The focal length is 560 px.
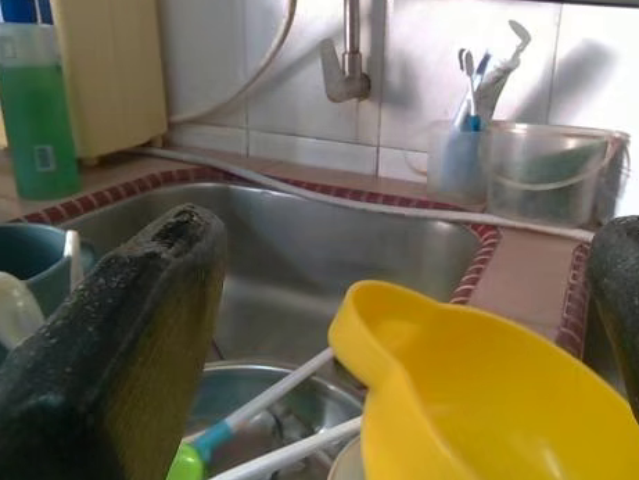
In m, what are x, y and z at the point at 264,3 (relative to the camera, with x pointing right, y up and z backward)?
(-0.068, 0.289, -0.672)

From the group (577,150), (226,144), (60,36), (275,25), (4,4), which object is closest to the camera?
(577,150)

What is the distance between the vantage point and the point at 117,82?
674 millimetres

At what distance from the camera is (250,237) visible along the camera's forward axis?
684mm

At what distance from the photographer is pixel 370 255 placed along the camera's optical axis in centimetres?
61.6

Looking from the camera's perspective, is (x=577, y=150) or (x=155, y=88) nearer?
(x=577, y=150)

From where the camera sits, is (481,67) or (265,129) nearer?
(481,67)

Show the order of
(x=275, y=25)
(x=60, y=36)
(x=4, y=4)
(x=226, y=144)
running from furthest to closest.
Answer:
(x=226, y=144)
(x=275, y=25)
(x=60, y=36)
(x=4, y=4)

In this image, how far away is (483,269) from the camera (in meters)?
0.437

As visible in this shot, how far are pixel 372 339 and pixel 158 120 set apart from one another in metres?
0.658

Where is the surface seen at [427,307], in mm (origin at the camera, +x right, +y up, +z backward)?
(42, -26, -217)

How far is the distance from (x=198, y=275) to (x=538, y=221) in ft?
1.526

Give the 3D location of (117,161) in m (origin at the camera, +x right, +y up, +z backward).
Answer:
(-0.253, 0.099, -0.714)

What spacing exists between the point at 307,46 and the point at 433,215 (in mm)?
268

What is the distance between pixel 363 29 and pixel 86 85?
31.7 centimetres

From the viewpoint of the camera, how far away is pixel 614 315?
0.286 ft

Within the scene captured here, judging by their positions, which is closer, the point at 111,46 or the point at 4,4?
the point at 4,4

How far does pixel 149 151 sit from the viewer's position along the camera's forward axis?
743 millimetres

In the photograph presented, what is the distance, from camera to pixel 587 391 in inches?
8.06

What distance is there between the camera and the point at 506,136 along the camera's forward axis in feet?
1.581

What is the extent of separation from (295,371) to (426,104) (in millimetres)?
434

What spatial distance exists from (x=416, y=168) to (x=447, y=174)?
83 millimetres

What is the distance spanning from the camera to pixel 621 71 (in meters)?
0.514
